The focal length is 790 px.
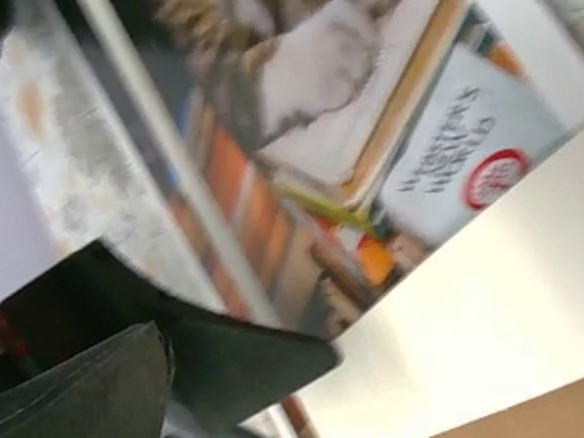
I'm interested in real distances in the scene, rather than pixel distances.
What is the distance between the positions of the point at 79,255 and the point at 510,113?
0.704 ft

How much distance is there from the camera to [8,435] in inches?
3.75

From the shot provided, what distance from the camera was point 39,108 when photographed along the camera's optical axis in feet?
2.072

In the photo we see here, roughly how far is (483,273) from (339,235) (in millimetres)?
77

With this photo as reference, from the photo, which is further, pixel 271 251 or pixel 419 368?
pixel 271 251

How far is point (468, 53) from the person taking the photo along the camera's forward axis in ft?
0.645

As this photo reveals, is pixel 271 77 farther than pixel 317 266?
No

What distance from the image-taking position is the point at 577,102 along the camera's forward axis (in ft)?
0.561

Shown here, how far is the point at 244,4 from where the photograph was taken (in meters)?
0.290

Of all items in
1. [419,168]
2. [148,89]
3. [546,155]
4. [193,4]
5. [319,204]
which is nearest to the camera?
[546,155]

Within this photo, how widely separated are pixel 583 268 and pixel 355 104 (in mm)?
94

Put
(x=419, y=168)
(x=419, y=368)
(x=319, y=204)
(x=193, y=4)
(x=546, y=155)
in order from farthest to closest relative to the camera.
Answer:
(x=193, y=4) → (x=319, y=204) → (x=419, y=368) → (x=419, y=168) → (x=546, y=155)

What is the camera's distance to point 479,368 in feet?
0.784

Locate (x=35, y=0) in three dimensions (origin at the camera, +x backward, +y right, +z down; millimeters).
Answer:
(-525, -159, -138)

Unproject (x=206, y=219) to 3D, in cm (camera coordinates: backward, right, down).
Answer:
(-40.4, -4.1, 0.0)

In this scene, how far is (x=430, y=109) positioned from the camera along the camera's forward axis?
21.8cm

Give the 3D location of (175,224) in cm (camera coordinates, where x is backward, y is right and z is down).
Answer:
(-45.1, -6.3, 0.3)

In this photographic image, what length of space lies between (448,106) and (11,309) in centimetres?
19.4

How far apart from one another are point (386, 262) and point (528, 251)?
71mm

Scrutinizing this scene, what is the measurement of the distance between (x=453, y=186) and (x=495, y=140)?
0.025 metres

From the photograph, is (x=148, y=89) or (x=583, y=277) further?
(x=148, y=89)

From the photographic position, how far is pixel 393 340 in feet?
0.919

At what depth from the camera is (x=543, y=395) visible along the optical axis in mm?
218
